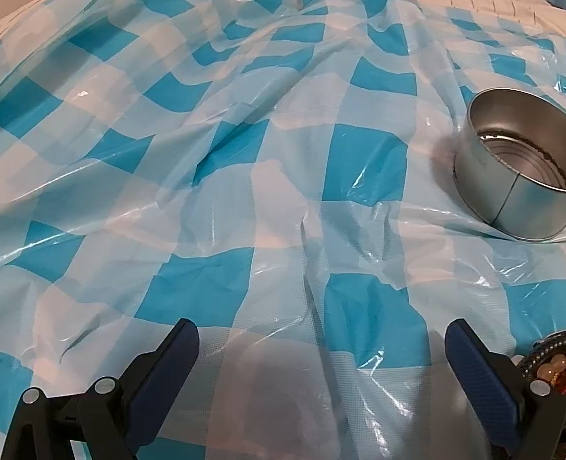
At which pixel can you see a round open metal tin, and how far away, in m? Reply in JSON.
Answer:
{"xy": [527, 162], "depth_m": 0.170}

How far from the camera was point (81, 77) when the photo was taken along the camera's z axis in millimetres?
199

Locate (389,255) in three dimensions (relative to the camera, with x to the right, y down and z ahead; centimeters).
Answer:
(5.8, 1.4, 16.0)

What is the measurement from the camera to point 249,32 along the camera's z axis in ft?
1.280

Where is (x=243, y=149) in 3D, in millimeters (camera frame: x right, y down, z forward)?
(-28, -55, 205)

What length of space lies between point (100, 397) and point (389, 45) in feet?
1.224

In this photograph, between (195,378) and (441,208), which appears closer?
(195,378)

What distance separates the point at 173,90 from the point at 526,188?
0.302 meters

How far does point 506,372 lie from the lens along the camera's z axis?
6.3 centimetres

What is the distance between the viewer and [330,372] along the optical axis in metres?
0.114

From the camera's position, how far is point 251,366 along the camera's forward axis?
123 millimetres

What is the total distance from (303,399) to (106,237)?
0.490 ft

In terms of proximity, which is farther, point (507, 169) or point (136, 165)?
point (136, 165)

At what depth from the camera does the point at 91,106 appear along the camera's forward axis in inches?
7.85

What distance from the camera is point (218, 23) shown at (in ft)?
1.194

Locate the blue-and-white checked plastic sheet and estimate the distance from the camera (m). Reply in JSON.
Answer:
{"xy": [223, 192], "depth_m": 0.189}

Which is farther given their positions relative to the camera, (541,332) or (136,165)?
(136,165)

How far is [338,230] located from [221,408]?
0.115 meters

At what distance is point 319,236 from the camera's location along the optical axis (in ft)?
0.554
